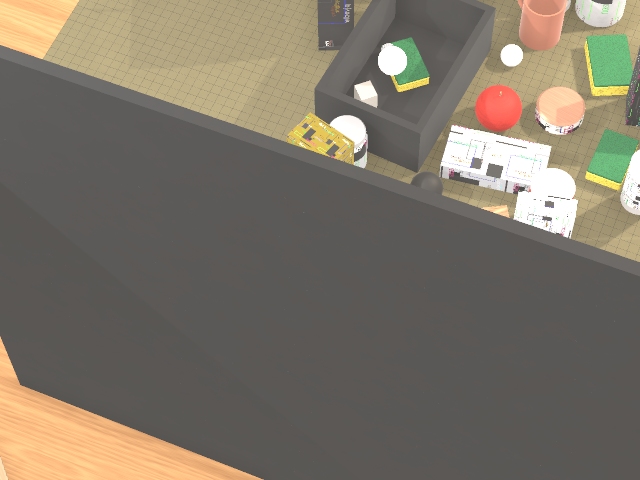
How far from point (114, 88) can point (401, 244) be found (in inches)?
17.82

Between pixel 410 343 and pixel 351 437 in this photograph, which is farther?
pixel 351 437

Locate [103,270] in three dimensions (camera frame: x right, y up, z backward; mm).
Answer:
(-367, -52, -2653)

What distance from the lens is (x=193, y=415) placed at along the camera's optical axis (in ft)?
10.015

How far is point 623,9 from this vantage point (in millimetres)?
2845

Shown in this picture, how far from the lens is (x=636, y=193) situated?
2605mm

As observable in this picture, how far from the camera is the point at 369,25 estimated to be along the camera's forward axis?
2.745 meters

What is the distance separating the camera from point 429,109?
262.6 cm

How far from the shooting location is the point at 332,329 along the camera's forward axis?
248.9cm

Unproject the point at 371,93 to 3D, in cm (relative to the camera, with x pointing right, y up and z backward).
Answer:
(9.0, 25.7, -273.8)

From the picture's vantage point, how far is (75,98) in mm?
2203

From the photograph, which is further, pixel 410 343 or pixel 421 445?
pixel 421 445

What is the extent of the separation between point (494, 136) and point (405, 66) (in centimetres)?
20.0

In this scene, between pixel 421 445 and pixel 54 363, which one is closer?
pixel 421 445

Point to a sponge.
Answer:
[412, 69]

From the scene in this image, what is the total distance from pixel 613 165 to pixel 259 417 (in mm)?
807

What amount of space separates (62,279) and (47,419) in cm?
61.1

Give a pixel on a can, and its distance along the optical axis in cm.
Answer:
(559, 110), 272.5 cm

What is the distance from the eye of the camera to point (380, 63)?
2.727m
